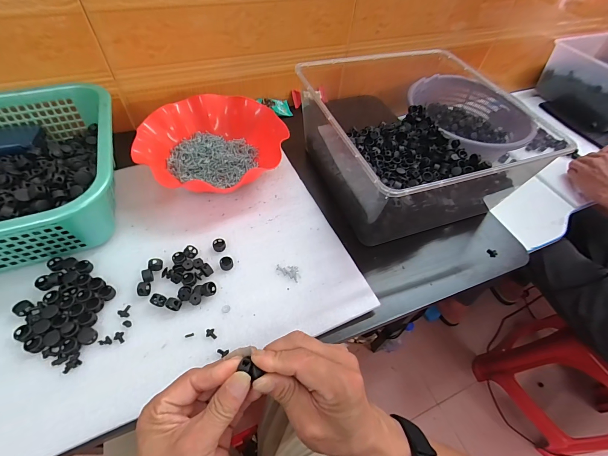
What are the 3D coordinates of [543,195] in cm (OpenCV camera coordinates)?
(59.3, -8.0, 73.0)

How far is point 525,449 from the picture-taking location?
979 mm

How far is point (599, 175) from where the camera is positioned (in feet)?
2.28

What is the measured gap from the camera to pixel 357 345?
1.13m

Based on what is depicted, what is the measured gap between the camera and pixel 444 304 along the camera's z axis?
1203 mm

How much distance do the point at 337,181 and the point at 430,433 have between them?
3.393 feet

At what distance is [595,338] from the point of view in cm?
72.8

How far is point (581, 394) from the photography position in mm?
1064

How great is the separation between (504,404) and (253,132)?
1.20 metres

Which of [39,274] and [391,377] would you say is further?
[391,377]

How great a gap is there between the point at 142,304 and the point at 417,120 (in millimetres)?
591

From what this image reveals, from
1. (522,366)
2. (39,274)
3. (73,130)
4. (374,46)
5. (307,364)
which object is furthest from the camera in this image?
(522,366)

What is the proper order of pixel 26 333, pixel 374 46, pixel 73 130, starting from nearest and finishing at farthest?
1. pixel 26 333
2. pixel 73 130
3. pixel 374 46

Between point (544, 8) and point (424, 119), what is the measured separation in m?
0.63

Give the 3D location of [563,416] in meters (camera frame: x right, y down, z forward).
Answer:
(0.989, 0.720, 1.122)

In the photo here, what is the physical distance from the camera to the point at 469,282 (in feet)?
1.38

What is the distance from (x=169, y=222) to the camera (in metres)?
0.44

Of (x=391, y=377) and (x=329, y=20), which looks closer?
(x=329, y=20)

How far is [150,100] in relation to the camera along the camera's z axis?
1.833ft

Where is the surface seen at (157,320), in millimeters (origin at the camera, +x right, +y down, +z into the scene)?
(-174, 110, 348)

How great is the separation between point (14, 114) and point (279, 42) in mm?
461

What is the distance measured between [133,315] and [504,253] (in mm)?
529

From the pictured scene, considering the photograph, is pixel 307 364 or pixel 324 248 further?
pixel 324 248
